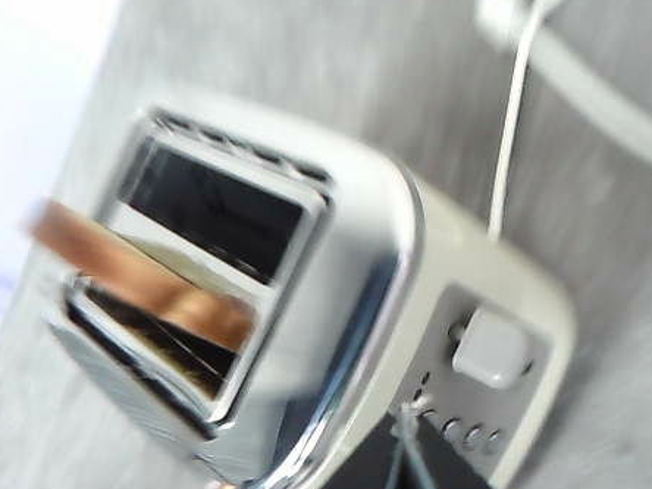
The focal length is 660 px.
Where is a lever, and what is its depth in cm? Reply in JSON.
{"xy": [494, 348], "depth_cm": 25.0}
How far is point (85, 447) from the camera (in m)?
0.633
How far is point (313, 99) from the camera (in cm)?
57.3
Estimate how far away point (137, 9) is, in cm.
81.2
